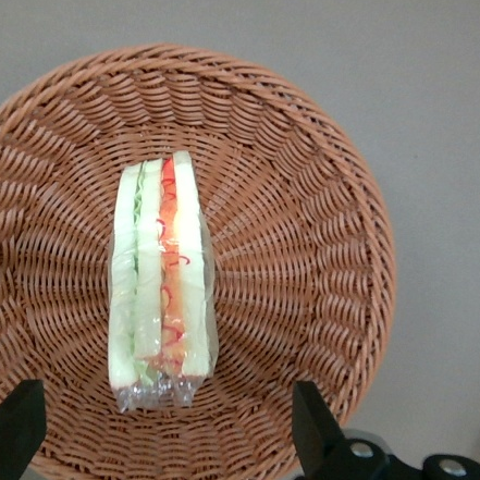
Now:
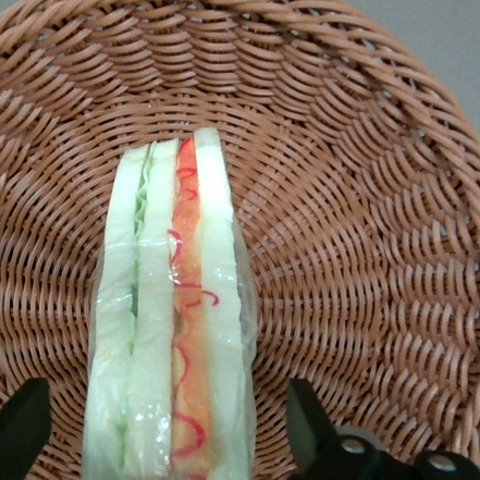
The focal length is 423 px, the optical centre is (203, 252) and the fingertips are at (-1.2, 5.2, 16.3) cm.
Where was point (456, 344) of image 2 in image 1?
[358, 297]
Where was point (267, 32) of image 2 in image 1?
[220, 87]
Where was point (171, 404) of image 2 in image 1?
[161, 319]
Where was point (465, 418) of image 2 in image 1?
[363, 347]
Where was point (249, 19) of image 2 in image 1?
[208, 79]
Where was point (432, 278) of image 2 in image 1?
[342, 253]
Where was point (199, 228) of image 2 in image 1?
[177, 217]
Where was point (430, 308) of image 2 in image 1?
[342, 274]
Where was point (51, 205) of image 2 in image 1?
[70, 207]
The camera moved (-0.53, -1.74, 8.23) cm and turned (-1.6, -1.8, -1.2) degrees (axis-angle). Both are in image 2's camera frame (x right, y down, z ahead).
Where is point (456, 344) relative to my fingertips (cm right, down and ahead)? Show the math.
In image 1: (358, 297)
Lens distortion: small
With the camera's turn undone = (358, 297) rotated by (1.6, 1.8, 1.2) degrees = (372, 289)
Disparity in x = 372 - 456 = -84 px
Pixels from centre = 372 - 203 = 169 px
Depth = (focal length * move right - pixels from centre * move ahead) / disparity = (423 * (-0.53) - 169 * 8.23) / (-84) = (-224.19 - 1390.87) / (-84) = -1615.06 / (-84) = 19.2 cm
Right of the camera = (x - centre x) * depth / focal length = (456 - 203) * 19.2 / 423 = 11.5 cm
Down from the camera = (y - centre y) * depth / focal length = (344 - 252) * 19.2 / 423 = 4.2 cm
Offset = (right, down, depth) - fingertips = (11.5, 4.2, 19.2) - (-1.2, 5.2, 16.3) = (12.7, -1.0, 2.9) cm
Is that point where the fingertips would close? no
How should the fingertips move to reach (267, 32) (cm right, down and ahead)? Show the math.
In image 1: (220, 87)
Lens distortion: small
With the camera's turn undone = (220, 87) rotated by (1.6, 1.8, 1.2) degrees = (237, 73)
Disparity in y = 73 - 32 = 41 px
Pixels from centre = 73 - 252 = -179 px
Depth = (focal length * move down - pixels from centre * move ahead) / disparity = (423 * (-1.74) - (-179) * 8.23) / 41 = (-736.02 - (-1473.17)) / 41 = 737.15 / 41 = 18.0 cm
Right of the camera = (x - centre x) * depth / focal length = (267 - 203) * 18.0 / 423 = 2.7 cm
Down from the camera = (y - centre y) * depth / focal length = (32 - 252) * 18.0 / 423 = -9.4 cm
Offset = (right, down, depth) - fingertips = (2.7, -9.4, 18.0) - (-1.2, 5.2, 16.3) = (3.9, -14.6, 1.7) cm
Is that point where the fingertips would close? no
